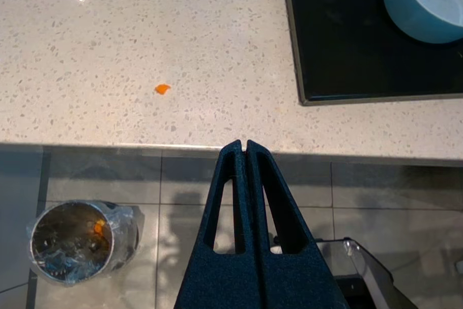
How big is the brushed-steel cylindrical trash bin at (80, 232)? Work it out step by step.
Actual span ≈ 18.7 cm
Edge pixels: (70, 200), (95, 275)
Span in the image = √((95 - 70)² + (275 - 200)²) = 79 px
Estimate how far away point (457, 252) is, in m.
1.163
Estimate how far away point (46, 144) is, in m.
0.279
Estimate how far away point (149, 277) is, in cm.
105.1
